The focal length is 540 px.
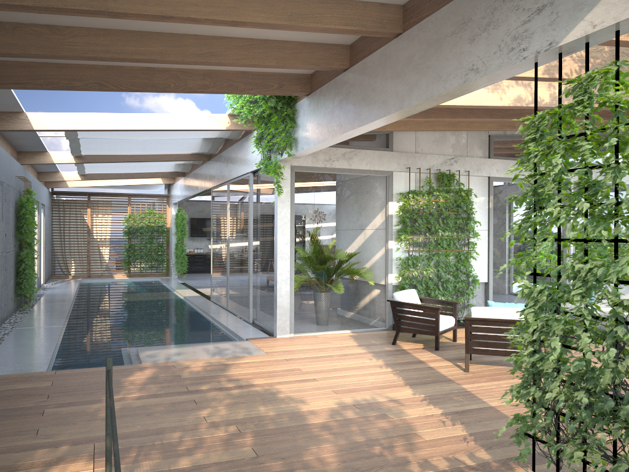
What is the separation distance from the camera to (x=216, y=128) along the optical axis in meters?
9.29

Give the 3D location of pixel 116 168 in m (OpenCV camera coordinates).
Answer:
(-5.62, -1.91, 15.45)

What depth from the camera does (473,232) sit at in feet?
31.3

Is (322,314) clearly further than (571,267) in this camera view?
Yes

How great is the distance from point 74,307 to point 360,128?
922 centimetres

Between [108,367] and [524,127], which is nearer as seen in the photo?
[108,367]

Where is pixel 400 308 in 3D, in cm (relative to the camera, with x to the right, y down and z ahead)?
(124, 105, 783)

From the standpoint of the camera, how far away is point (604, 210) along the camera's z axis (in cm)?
297

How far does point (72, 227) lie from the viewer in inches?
776

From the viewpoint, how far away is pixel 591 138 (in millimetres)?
3128

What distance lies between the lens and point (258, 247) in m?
9.64

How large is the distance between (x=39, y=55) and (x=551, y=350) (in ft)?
15.8

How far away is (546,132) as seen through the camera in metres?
3.48

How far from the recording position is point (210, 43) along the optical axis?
5.44 metres

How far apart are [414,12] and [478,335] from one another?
3580mm

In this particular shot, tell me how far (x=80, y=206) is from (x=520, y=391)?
1956cm

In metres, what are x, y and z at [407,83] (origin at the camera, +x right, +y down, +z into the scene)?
(0.83, -1.36, 4.84)

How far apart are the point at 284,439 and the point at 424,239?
5.63m

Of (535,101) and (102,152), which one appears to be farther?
(102,152)

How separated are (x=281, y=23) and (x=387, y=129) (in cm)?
419

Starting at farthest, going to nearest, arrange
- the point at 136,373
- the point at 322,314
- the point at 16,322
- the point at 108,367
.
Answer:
the point at 16,322
the point at 322,314
the point at 136,373
the point at 108,367

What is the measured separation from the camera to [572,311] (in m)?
3.16

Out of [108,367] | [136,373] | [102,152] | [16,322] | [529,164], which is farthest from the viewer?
[102,152]
